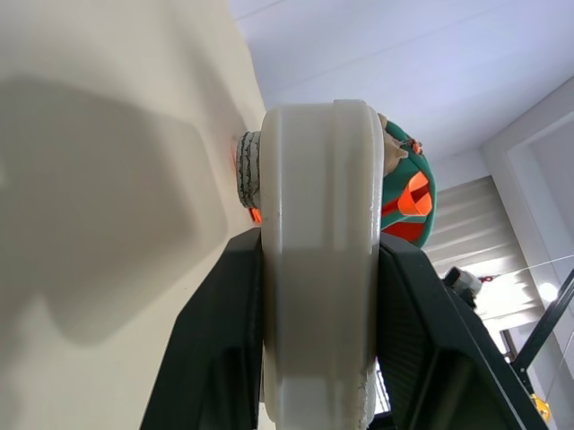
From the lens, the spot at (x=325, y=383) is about 7.7 cm away.
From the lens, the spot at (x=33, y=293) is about 9.1 cm away.
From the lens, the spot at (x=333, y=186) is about 7.3 cm away.
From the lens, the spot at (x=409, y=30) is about 90.2 cm away.
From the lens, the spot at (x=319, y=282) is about 7.4 cm away.
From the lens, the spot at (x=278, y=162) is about 7.4 cm away.
